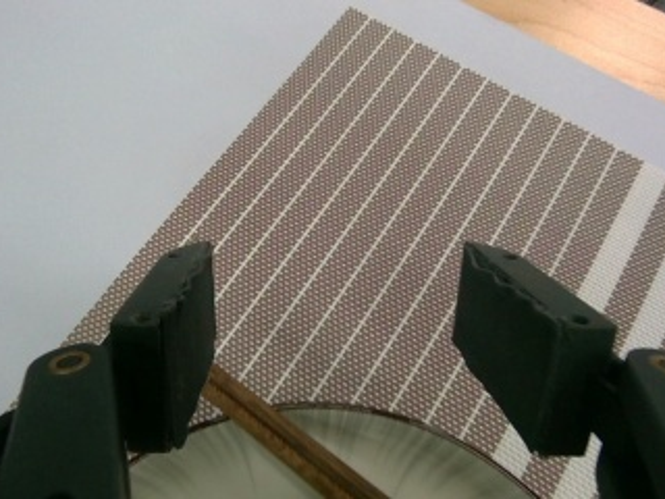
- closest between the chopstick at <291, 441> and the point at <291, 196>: The chopstick at <291, 441>
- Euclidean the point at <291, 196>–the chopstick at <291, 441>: 9.9 centimetres
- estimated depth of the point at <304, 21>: 21.8 centimetres
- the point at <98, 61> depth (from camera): 20.3 centimetres
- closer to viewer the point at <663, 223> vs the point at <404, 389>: The point at <404, 389>
